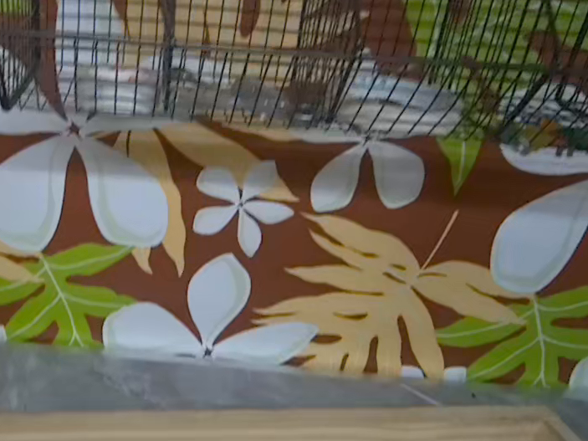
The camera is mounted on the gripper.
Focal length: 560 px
Checking: how far is point (499,344) from point (387,256), in mm? Answer in a sentence.

The distance is about 163 mm.

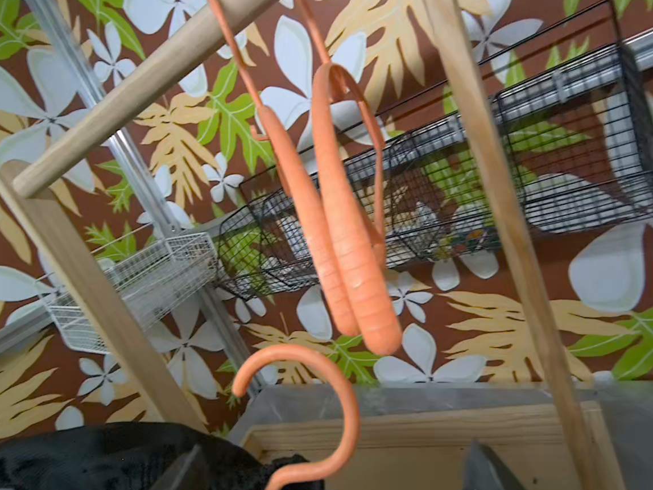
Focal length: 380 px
Checking: how far is point (476,153) from point (348,8), in mm? Answer in a sentence.

The distance is about 342 mm.

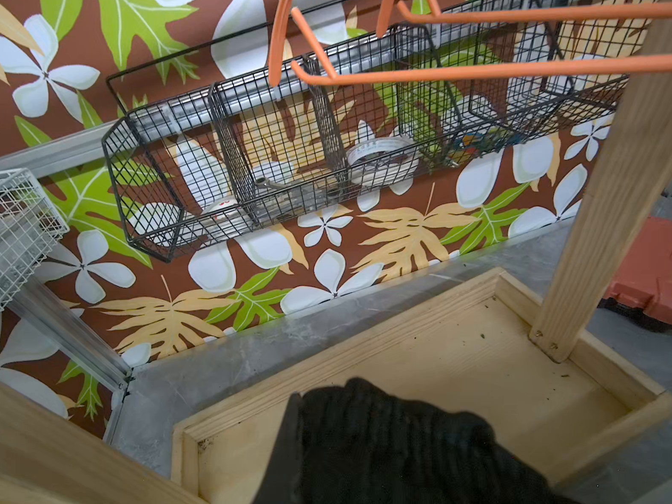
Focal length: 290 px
Checking: how far is point (232,375) from point (437,253), in mm? Answer in a sentence.

The distance is about 465 mm.

